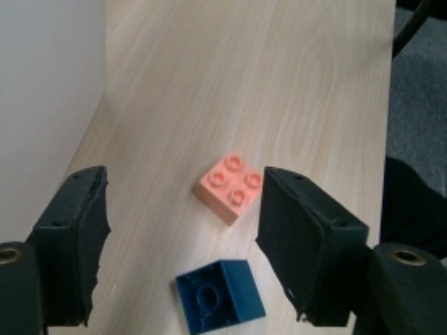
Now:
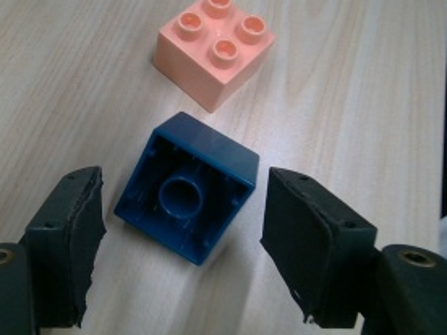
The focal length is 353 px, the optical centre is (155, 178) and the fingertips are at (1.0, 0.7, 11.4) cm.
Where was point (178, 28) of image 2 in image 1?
[211, 181]
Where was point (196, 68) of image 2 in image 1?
[221, 204]
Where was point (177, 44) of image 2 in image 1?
[210, 190]
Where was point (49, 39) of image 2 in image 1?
[128, 178]
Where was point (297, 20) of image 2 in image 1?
[283, 158]
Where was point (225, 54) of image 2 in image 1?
[239, 197]
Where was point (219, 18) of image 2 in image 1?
[234, 172]
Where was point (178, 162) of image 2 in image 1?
[208, 276]
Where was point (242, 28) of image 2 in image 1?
[248, 180]
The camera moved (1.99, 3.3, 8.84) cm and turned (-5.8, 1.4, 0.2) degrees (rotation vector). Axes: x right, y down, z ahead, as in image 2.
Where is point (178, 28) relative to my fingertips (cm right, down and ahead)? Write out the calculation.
Match in image 1: (211, 181)
Lens distortion: small
With the camera's turn undone = (211, 181) rotated by (5.8, -1.4, -0.2) degrees = (202, 145)
Disparity in y = 145 - 28 = 117 px
Pixels from centre = 145 - 178 = -33 px
Depth = (focal length · move down - pixels from centre · move ahead) / disparity = (353 · 3.3 - (-33) · 8.84) / 117 = (1164.9 - (-291.72)) / 117 = 1456.62 / 117 = 12.4 cm
Right of the camera = (x - centre x) · depth / focal length = (178 - 155) · 12.4 / 353 = 0.8 cm
Down from the camera = (y - centre y) · depth / focal length = (28 - 178) · 12.4 / 353 = -5.3 cm
Offset = (right, down, depth) - fingertips = (0.8, -5.3, 12.4) - (1.0, 0.7, 11.4) = (-0.2, -6.0, 1.0) cm
Is that point where the fingertips would close? no
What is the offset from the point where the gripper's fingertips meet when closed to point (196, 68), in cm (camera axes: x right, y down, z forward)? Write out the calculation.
Match in image 1: (221, 204)
Lens distortion: small
With the camera's turn undone = (221, 204) rotated by (5.8, -1.4, -0.2) degrees = (212, 168)
Disparity in y = 168 - 68 = 100 px
Pixels from centre = 168 - 178 = -10 px
Depth = (focal length · move down - pixels from centre · move ahead) / disparity = (353 · 3.3 - (-10) · 8.84) / 100 = (1164.9 - (-88.4)) / 100 = 1253.3 / 100 = 12.5 cm
Right of the camera = (x - centre x) · depth / focal length = (196 - 155) · 12.5 / 353 = 1.5 cm
Down from the camera = (y - centre y) · depth / focal length = (68 - 178) · 12.5 / 353 = -3.9 cm
Offset = (right, down, depth) - fingertips = (1.5, -3.9, 12.5) - (1.0, 0.7, 11.4) = (0.5, -4.6, 1.1) cm
Is that point where the fingertips would close? no
